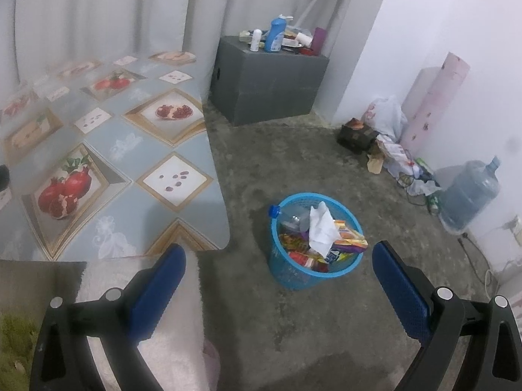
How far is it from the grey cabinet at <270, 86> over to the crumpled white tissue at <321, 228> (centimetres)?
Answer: 85.7 cm
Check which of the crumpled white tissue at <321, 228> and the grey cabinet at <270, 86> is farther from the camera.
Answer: The grey cabinet
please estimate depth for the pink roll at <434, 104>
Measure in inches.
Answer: 42.7 in
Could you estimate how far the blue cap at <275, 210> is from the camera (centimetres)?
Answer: 55.6 cm
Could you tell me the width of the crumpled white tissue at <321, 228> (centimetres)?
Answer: 6.7 cm
